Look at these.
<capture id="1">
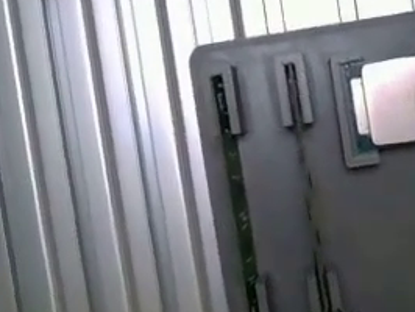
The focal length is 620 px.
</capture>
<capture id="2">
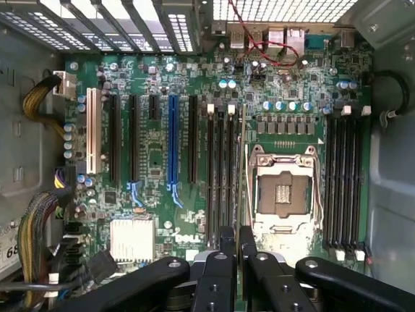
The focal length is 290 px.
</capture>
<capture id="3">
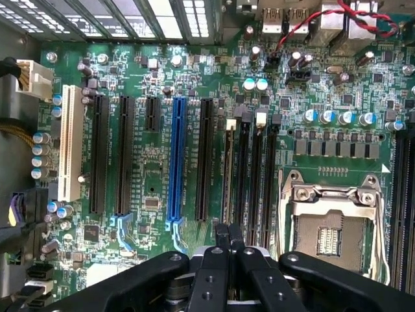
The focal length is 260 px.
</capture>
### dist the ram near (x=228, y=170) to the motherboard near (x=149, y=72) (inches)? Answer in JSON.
{"answer_in": 3.8}

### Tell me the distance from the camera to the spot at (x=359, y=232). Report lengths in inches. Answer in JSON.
{"answer_in": 7.3}

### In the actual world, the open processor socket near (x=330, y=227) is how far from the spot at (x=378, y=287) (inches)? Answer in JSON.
{"answer_in": 4.4}

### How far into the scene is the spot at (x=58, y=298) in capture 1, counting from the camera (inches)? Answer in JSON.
{"answer_in": 13.7}

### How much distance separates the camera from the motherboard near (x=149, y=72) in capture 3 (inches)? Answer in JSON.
{"answer_in": 7.7}

